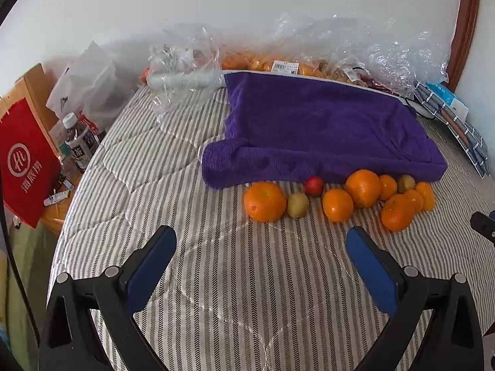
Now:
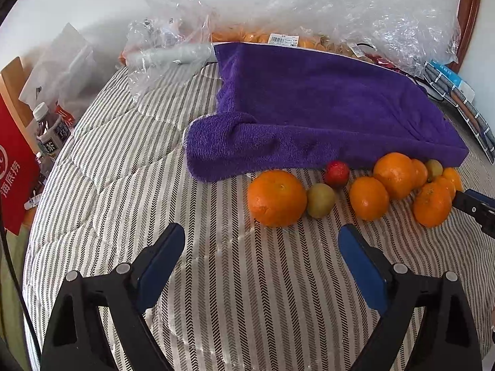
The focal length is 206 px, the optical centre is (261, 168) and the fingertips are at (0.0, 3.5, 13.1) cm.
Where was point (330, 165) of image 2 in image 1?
[308, 179]
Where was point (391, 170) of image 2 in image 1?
[358, 184]
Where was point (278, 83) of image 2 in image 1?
[275, 109]
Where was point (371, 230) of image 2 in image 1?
[339, 230]
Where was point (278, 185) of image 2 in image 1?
[264, 193]
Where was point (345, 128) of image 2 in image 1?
[327, 149]
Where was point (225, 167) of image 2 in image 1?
[229, 178]
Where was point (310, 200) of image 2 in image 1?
[289, 204]
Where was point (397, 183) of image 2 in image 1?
[363, 194]
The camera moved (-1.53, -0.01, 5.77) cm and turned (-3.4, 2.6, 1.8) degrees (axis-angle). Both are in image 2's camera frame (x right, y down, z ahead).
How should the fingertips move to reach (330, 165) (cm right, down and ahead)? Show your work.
Same point in image 1: (308, 179)
Lens distortion: small
Corrected for the turn = (308, 179) rotated by (3.4, -2.6, -1.8) degrees = (298, 165)
Shift in x = 298 − 330 = -32 px
Pixels from centre = 298 − 261 = 37 px
Depth = (focal length × move right − pixels from centre × move ahead) ÷ shift = (206 × (-1.53) − 37 × 5.77) ÷ (-32) = (-315.18 − 213.49) ÷ (-32) = -528.67 ÷ (-32) = 16.5 cm
Right of the camera ≈ 5.8 cm
Down from the camera ≈ -0.2 cm
From the fingertips = (right, down, depth) − fingertips = (5.8, -0.2, 16.5) − (0.0, 3.5, 13.1) = (5.8, -3.7, 3.4) cm
Is that point where the fingertips would close? no
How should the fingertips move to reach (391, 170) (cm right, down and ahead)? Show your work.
Same point in image 1: (358, 184)
Lens distortion: too large to triangulate
Depth ≈ 14.5 cm
Right of the camera ≈ 10.7 cm
Down from the camera ≈ 0.2 cm
From the fingertips = (right, down, depth) − fingertips = (10.7, 0.2, 14.5) − (0.0, 3.5, 13.1) = (10.7, -3.3, 1.4) cm
Is that point where the fingertips would close? no
